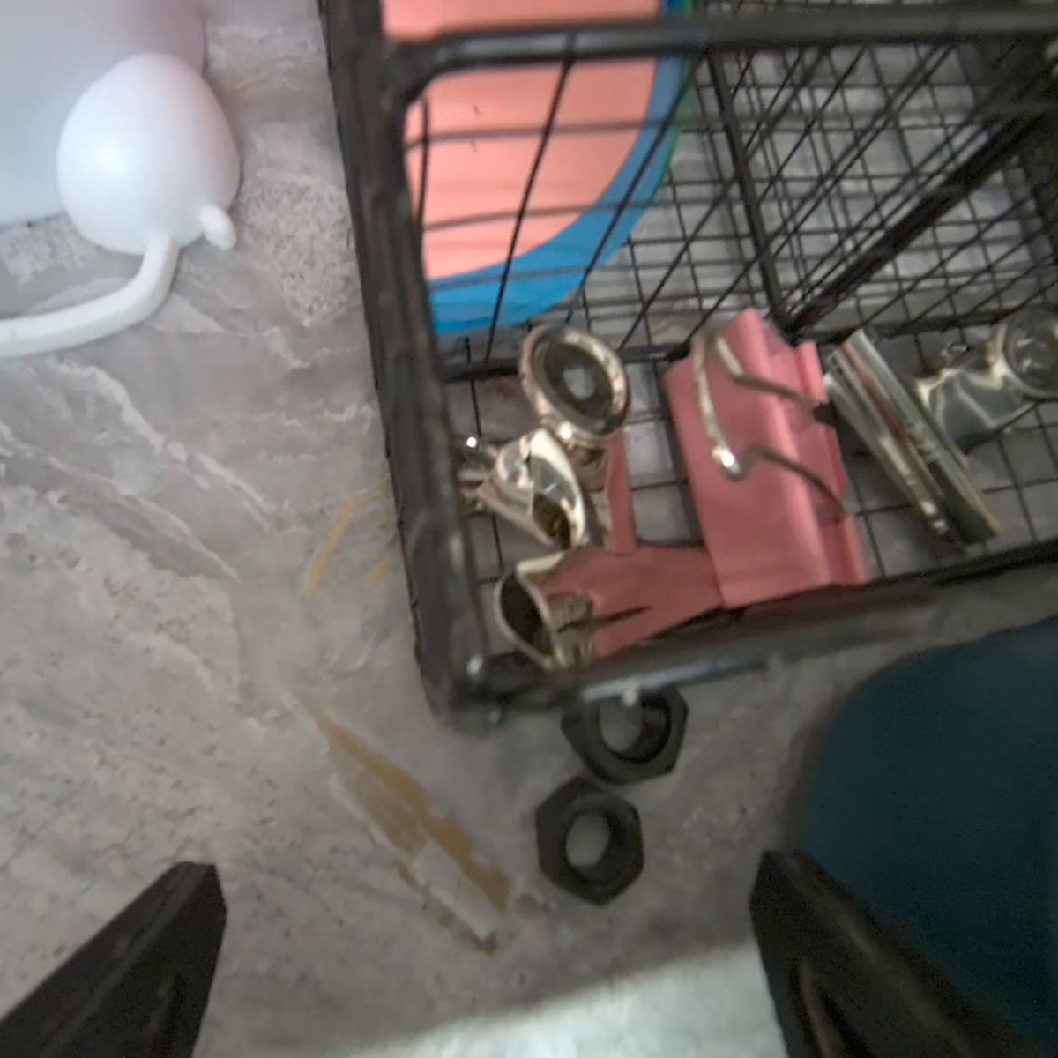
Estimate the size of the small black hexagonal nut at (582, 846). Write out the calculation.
Physical span ≈ 1.9 cm
Opposite edges: (550, 879), (627, 802)
Span in pixels = √((627 - 550)² + (879 - 802)²) = 109 px
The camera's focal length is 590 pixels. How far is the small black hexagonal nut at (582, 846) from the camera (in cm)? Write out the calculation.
Distance = focal length × physical span / span in pixels = 590 × 1.9 / 109 = 10.3 cm
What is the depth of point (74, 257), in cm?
11.8
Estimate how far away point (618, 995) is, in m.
0.11
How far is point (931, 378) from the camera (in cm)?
13.1
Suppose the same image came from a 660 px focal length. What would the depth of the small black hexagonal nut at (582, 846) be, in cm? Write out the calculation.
Distance = focal length × physical span / span in pixels = 660 × 1.9 / 109 = 11.5 cm
